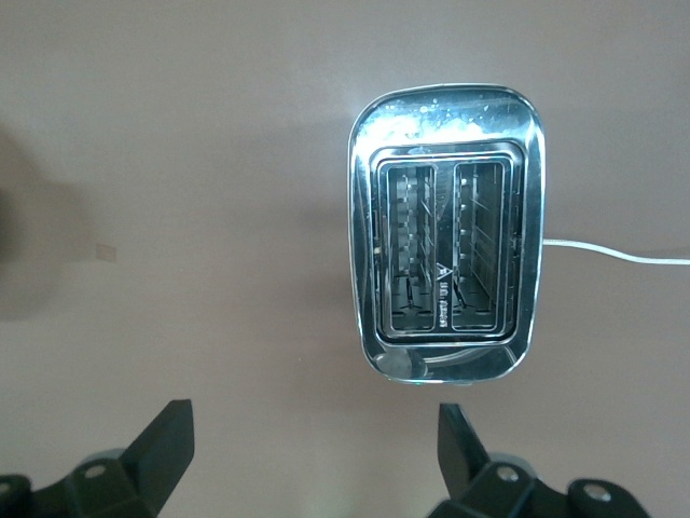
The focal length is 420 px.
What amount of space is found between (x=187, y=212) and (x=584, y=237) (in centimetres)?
49.8

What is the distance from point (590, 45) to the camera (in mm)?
446

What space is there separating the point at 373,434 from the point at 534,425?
22.4 centimetres

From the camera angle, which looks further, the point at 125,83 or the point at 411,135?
the point at 125,83

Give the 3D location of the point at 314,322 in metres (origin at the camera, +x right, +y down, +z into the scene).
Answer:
(-0.045, 0.083, 0.564)

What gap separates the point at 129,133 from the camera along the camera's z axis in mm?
521

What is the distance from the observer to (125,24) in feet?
1.601

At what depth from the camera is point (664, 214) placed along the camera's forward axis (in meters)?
0.484

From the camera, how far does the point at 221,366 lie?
0.596m

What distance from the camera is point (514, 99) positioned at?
1.005ft

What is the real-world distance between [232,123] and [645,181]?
19.30 inches

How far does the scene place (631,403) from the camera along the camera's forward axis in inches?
21.66

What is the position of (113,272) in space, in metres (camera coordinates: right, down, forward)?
(-0.323, 0.016, 0.573)

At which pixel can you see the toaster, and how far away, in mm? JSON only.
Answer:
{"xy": [446, 231], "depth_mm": 339}

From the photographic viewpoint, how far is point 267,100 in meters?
0.494

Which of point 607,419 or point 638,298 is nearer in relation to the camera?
point 638,298

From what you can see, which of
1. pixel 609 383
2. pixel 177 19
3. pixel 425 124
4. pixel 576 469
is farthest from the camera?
pixel 576 469

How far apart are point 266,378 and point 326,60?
16.66 inches
